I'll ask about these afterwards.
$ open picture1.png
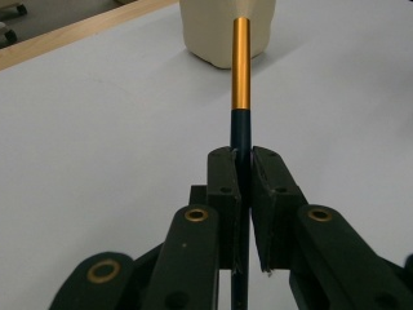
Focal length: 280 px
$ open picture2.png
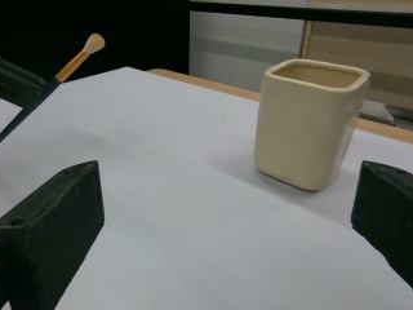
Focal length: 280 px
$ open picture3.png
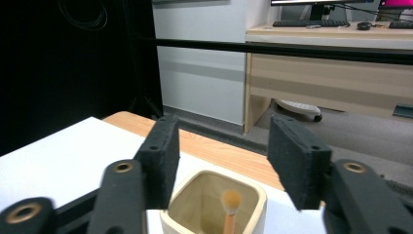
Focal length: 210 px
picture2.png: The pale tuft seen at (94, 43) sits twenty-three centimetres from the camera.
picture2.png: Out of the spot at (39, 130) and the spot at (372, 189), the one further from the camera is the spot at (39, 130).
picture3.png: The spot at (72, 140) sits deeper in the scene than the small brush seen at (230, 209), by thirty-seven centimetres.
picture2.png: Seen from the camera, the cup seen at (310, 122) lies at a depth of twenty-four centimetres.
